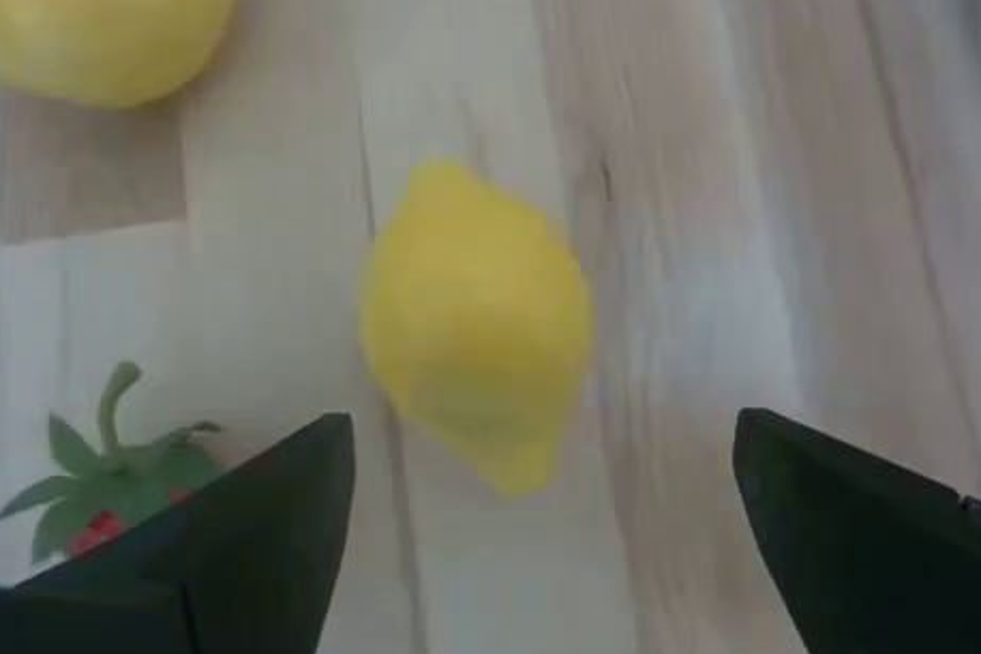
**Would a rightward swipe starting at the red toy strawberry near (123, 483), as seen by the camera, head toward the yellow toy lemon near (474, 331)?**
Yes

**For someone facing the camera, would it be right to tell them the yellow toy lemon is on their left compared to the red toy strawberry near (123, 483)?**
Yes

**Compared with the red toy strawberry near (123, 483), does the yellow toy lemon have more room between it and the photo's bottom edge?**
Yes

